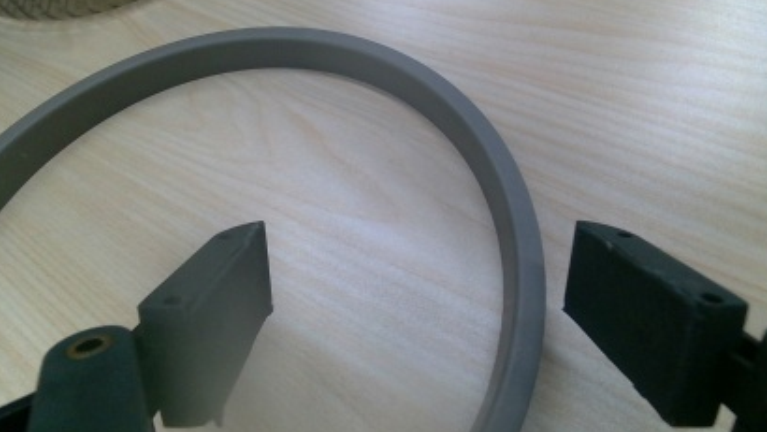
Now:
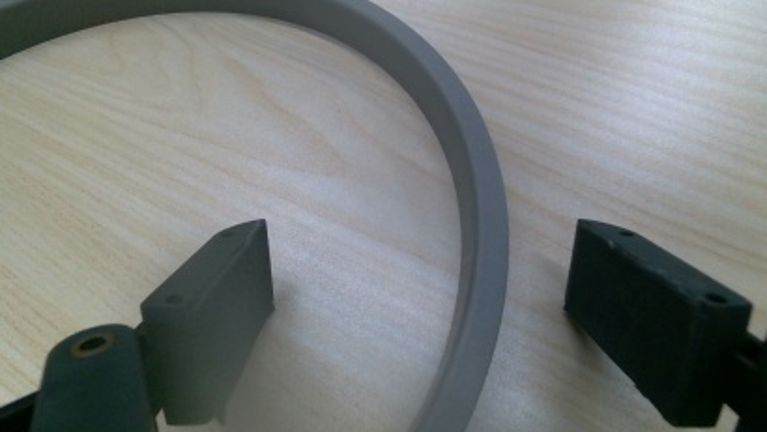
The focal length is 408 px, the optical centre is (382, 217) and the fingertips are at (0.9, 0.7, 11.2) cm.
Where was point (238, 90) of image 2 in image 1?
[301, 143]
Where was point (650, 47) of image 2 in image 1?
[680, 87]
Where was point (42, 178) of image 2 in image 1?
[145, 226]
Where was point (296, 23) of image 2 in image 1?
[347, 76]
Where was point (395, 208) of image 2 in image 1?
[444, 252]
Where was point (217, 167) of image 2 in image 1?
[288, 215]
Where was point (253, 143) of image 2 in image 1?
[317, 192]
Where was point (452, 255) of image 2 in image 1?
[495, 295]
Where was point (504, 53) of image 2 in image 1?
[538, 98]
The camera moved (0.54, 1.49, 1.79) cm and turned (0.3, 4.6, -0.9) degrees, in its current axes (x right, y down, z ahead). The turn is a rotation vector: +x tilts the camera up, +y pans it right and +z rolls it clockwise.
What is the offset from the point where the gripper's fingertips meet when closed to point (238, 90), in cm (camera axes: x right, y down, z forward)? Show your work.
Match in image 1: (301, 143)
Lens distortion: small
Without the rotation = (301, 143) rotated by (-0.3, -4.6, 0.9) degrees = (268, 142)
Parallax in y = 142 - 90 = 52 px
Pixels from centre = 142 - 217 = -75 px
Depth = (focal length * move down - pixels from centre * move ahead) / parallax = (408 * 1.49 - (-75) * 1.79) / 52 = (607.92 - (-134.25)) / 52 = 742.17 / 52 = 14.3 cm
Right of the camera = (x - centre x) * depth / focal length = (238 - 382) * 14.3 / 408 = -5.0 cm
Down from the camera = (y - centre y) * depth / focal length = (90 - 217) * 14.3 / 408 = -4.5 cm
Offset = (right, down, depth) - fingertips = (-5.0, -4.5, 14.3) - (0.9, 0.7, 11.2) = (-5.9, -5.2, 3.1) cm
Between the fingers? no
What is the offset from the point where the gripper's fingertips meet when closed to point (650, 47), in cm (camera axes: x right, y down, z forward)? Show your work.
Match in image 1: (680, 87)
Lens distortion: small
Without the rotation = (680, 87) rotated by (-0.3, -4.6, 0.9) degrees = (634, 100)
Parallax in y = 100 - 47 = 53 px
Pixels from centre = 100 - 217 = -117 px
Depth = (focal length * move down - pixels from centre * move ahead) / parallax = (408 * 1.49 - (-117) * 1.79) / 53 = (607.92 - (-209.43)) / 53 = 817.35 / 53 = 15.4 cm
Right of the camera = (x - centre x) * depth / focal length = (650 - 382) * 15.4 / 408 = 10.1 cm
Down from the camera = (y - centre y) * depth / focal length = (47 - 217) * 15.4 / 408 = -6.4 cm
Offset = (right, down, depth) - fingertips = (10.1, -6.4, 15.4) - (0.9, 0.7, 11.2) = (9.2, -7.1, 4.2) cm
Between the fingers? no
